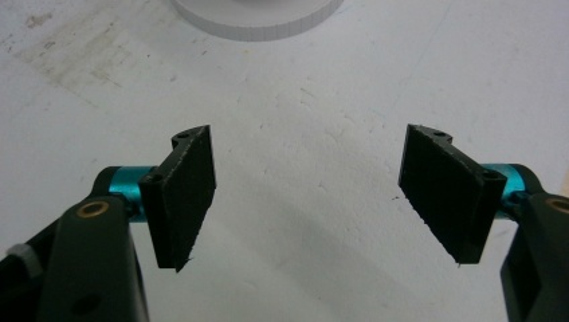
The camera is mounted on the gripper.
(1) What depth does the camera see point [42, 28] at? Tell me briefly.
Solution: Around 24.1 cm.
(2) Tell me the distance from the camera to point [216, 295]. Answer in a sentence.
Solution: That's 17.2 cm.
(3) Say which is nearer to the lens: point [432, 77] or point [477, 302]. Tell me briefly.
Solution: Going with point [477, 302].
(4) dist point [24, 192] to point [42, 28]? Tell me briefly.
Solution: About 14.2 cm apart.
